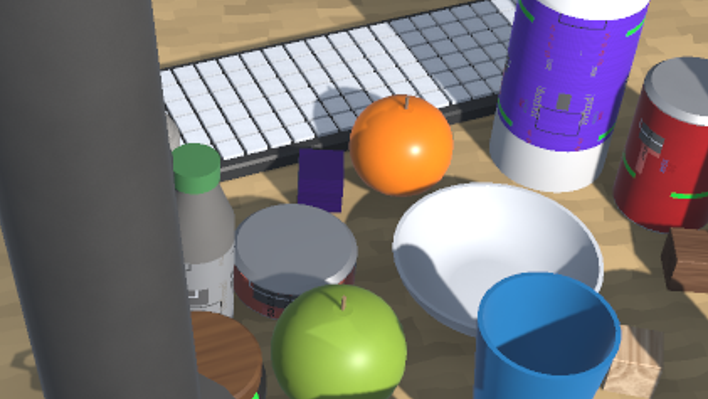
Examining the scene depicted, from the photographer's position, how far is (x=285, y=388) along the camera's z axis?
79.6 centimetres

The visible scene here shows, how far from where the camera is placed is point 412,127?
93.2cm

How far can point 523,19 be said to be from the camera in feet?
3.019

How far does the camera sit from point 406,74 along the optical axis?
3.467ft

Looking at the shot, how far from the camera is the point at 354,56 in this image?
3.505ft

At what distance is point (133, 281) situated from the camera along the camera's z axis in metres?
0.485

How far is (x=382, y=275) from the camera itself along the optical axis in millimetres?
917

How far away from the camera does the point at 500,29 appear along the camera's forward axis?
3.640 feet

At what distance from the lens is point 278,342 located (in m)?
0.793
